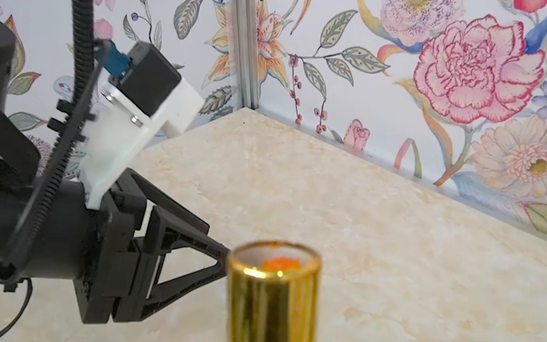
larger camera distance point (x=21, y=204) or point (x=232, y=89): point (x=232, y=89)
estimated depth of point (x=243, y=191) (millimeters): 609
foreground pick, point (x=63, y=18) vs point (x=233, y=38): point (x=63, y=18)
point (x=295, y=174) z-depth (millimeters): 645
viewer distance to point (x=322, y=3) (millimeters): 685
